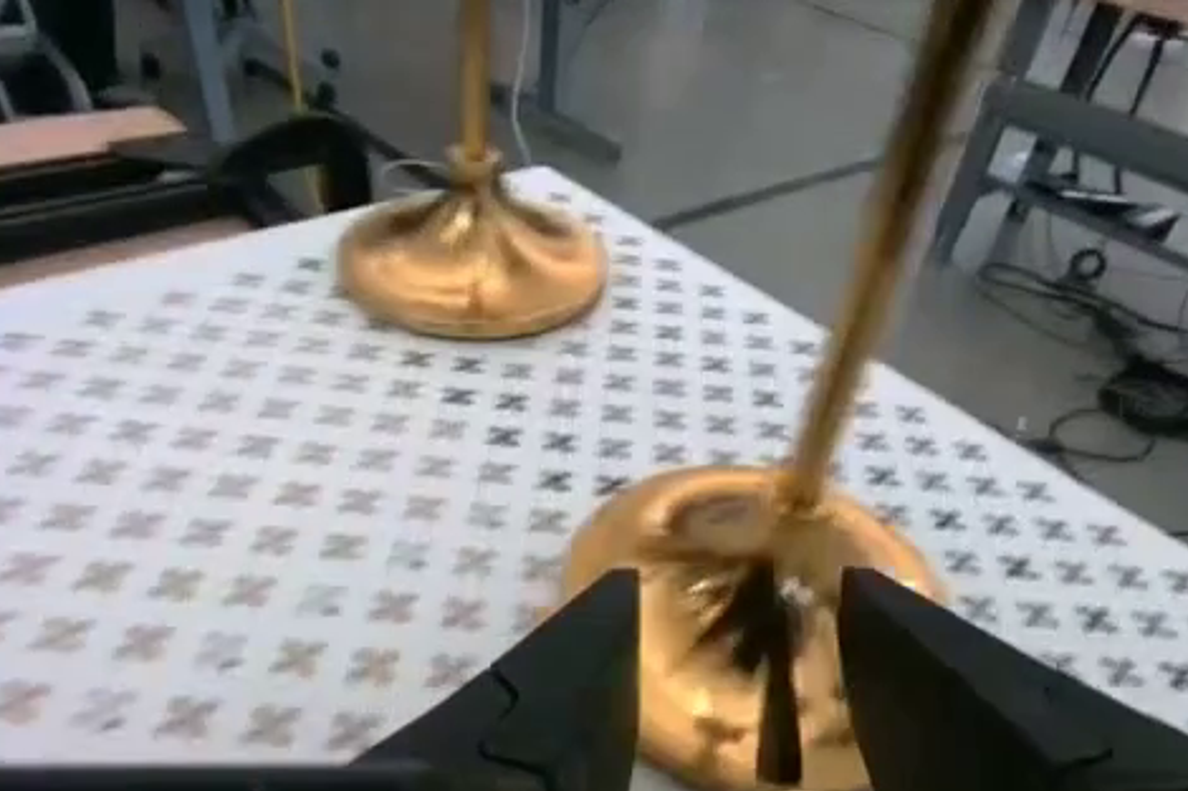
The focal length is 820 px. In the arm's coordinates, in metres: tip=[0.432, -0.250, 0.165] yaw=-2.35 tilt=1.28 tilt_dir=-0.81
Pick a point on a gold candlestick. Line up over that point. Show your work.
Gold candlestick: at (767, 620)
Going straight down, the gripper lands at: (718, 671)
Gap right in the picture ≈ 0.006 m
Gap up in the picture ≈ 0.006 m
Picture right, in the arm's axes = (cos(yaw), sin(yaw)) = (cos(-2.35), sin(-2.35)) = (-0.703, -0.711)
Picture up, in the arm's axes = (-sin(yaw), cos(yaw)) = (0.711, -0.703)
Move = gap right · picture right + gap up · picture up = 0.006 · (-0.703, -0.711) + 0.006 · (0.711, -0.703) = (0.000, -0.008) m
New position = tip + move = (0.432, -0.250) + (0.000, -0.008) = (0.432, -0.258) m
Length of the move = √(0.000² + (-0.008)²) = 0.008 m
Lined up already (within 0.02 m)? 0.008 < 0.02, so yes
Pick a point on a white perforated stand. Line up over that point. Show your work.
White perforated stand: at (175, 542)
Going straight down, the gripper lands at: (718, 671)
Gap right in the picture ≈ -0.088 m
Gap up in the picture ≈ 0.020 m
Picture right, in the arm's axes = (cos(yaw), sin(yaw)) = (cos(-2.35), sin(-2.35)) = (-0.703, -0.711)
Picture up, in the arm's axes = (-sin(yaw), cos(yaw)) = (0.711, -0.703)
Move = gap right · picture right + gap up · picture up = -0.088 · (-0.703, -0.711) + 0.020 · (0.711, -0.703) = (0.076, 0.049) m
New position = tip + move = (0.432, -0.250) + (0.076, 0.049) = (0.508, -0.201) m
Length of the move = √(0.076² + 0.049²) = 0.090 m
Lined up already (within 0.02 m)? 0.090 ≥ 0.02, so no
